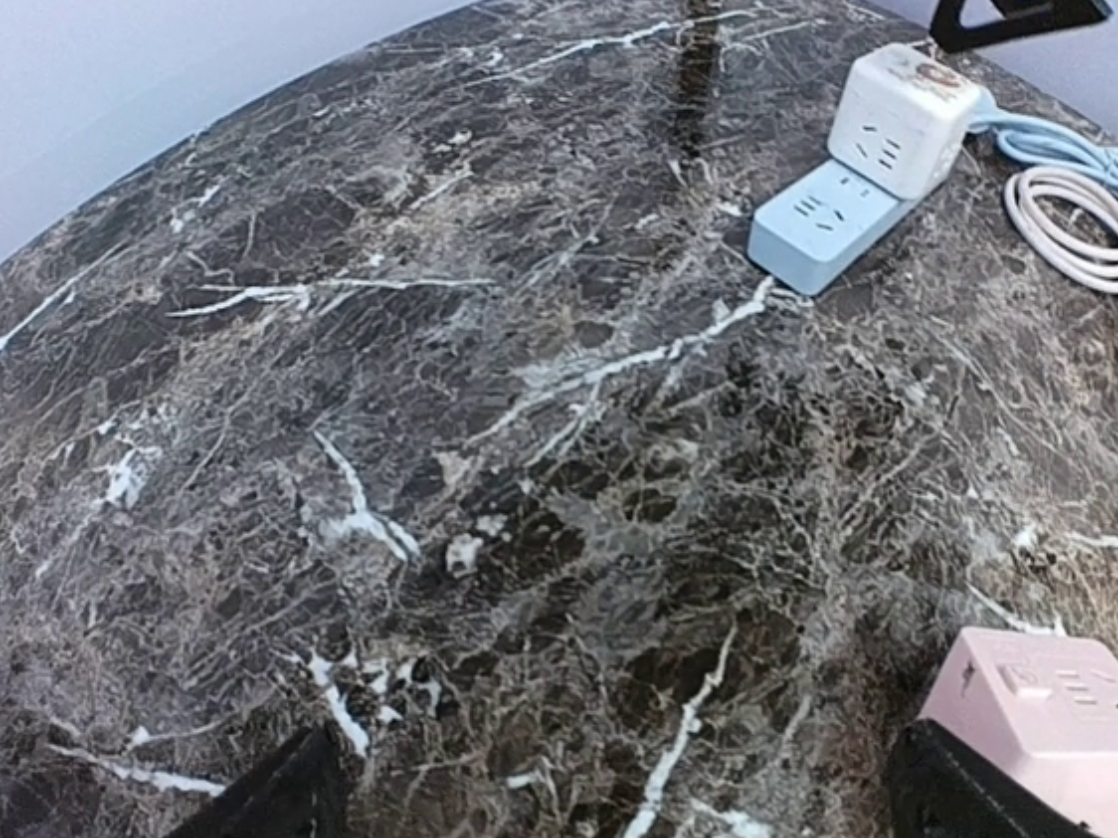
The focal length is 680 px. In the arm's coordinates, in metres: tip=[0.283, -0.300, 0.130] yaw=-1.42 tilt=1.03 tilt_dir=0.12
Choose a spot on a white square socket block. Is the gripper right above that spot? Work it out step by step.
White square socket block: at (902, 118)
Going straight down, the gripper lands at: (602, 804)
Offset right in the image: about 0.139 m
Offset up in the image: about 0.266 m
Image right, in the arm's axes = (cos(yaw), sin(yaw)) = (cos(-1.42), sin(-1.42)) = (0.150, -0.989)
Image up, in the arm's axes = (-sin(yaw), cos(yaw)) = (0.989, 0.150)
Move = offset right * image right + offset up * image up = 0.139 * (0.150, -0.989) + 0.266 * (0.989, 0.150) = (0.284, -0.098) m
New position = tip + move = (0.283, -0.300) + (0.284, -0.098) = (0.567, -0.398) m
Distance to move = sqrt(0.284^2 + (-0.098)^2) = 0.300 m
Lined up (within 0.02 m)? 0.300 >= 0.02, so no
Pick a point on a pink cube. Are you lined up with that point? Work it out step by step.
Pink cube: at (1049, 707)
Going straight down, the gripper lands at: (602, 804)
Offset right in the image: about 0.115 m
Offset up in the image: about 0.009 m
Image right, in the arm's axes = (cos(yaw), sin(yaw)) = (cos(-1.42), sin(-1.42)) = (0.150, -0.989)
Image up, in the arm's axes = (-sin(yaw), cos(yaw)) = (0.989, 0.150)
Move = offset right * image right + offset up * image up = 0.115 * (0.150, -0.989) + 0.009 * (0.989, 0.150) = (0.026, -0.112) m
New position = tip + move = (0.283, -0.300) + (0.026, -0.112) = (0.309, -0.412) m
Distance to move = sqrt(0.026^2 + (-0.112)^2) = 0.115 m
Lined up (within 0.02 m)? 0.115 >= 0.02, so no
